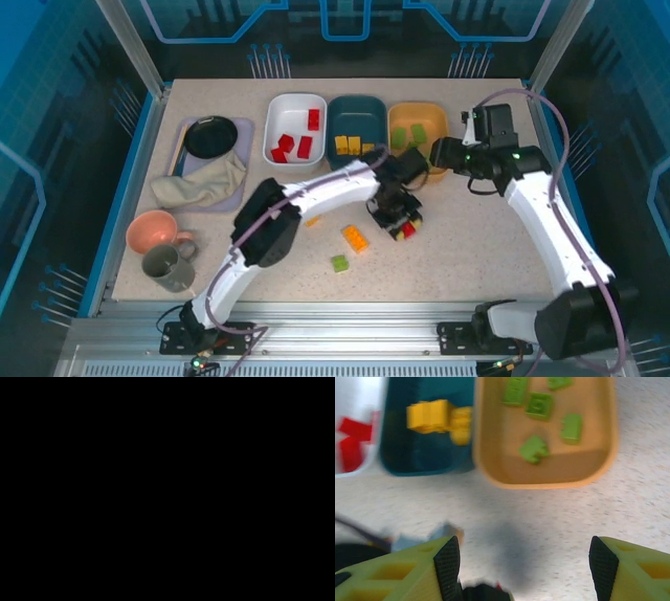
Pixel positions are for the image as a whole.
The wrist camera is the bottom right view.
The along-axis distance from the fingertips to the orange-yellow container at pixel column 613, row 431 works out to 154 millimetres.
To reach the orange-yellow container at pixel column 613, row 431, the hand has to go right.
